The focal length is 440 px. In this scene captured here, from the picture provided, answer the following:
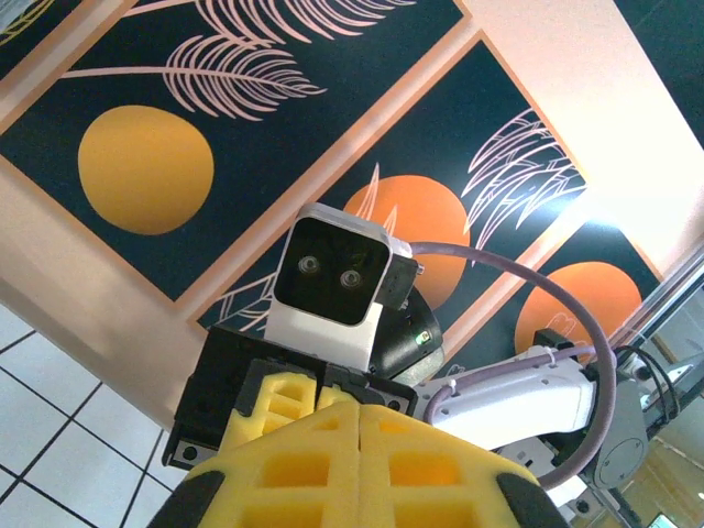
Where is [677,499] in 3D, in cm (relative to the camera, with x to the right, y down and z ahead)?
(221.8, 158.3, 292.8)

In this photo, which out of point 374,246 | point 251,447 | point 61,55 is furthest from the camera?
point 61,55

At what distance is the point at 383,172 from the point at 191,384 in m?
0.538

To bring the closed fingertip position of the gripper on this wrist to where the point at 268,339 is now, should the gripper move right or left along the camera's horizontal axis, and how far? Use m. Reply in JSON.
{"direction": "left", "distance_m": 0.038}

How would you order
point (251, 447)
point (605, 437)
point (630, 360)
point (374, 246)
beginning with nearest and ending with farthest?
point (251, 447)
point (374, 246)
point (605, 437)
point (630, 360)

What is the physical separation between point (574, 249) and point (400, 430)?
0.780m

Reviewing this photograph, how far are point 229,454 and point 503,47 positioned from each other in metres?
0.747

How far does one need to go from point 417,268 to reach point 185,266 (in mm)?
522

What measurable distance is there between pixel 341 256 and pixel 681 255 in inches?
34.53

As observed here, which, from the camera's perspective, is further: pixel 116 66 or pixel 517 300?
pixel 517 300

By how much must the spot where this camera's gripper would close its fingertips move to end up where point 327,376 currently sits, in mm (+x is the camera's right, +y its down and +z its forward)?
(-10, 10, 81)

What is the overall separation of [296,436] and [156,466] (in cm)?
53.1

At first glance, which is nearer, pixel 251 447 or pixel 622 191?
pixel 251 447

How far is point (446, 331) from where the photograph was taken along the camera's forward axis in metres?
0.737

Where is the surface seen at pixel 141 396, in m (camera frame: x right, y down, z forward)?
(-0.308, 0.192, 0.639)

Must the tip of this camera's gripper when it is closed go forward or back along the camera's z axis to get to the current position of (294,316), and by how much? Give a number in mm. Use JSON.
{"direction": "forward", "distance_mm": 98}

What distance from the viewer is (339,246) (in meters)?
0.175

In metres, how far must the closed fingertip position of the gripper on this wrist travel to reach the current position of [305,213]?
0.097

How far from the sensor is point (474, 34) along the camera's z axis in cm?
65.5

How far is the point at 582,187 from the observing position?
734 mm

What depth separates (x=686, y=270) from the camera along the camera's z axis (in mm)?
791

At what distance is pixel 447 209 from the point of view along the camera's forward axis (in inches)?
27.46

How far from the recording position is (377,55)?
63.4 centimetres

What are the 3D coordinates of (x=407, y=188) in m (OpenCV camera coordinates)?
(0.090, -0.121, 0.679)

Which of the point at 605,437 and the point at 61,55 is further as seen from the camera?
the point at 61,55

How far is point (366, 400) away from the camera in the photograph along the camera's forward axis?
170mm

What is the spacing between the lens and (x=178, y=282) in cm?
64.0
